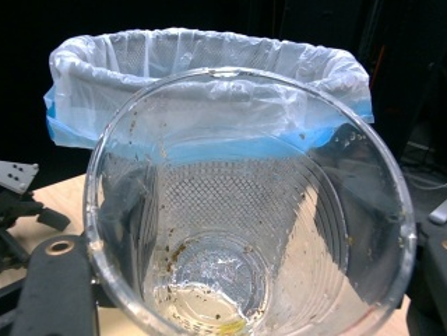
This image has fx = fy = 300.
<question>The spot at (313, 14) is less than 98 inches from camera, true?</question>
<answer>Yes.</answer>
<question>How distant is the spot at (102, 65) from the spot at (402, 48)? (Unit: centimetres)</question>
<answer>Somewhere around 191.9 centimetres.</answer>
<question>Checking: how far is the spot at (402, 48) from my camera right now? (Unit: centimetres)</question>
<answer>Estimated at 173.0 centimetres.</answer>
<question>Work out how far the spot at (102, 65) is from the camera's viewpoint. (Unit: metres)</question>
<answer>About 0.275 metres from the camera.</answer>
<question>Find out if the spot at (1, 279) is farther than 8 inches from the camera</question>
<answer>Yes.</answer>
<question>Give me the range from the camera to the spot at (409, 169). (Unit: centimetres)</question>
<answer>Roughly 197.1 centimetres from the viewpoint.</answer>
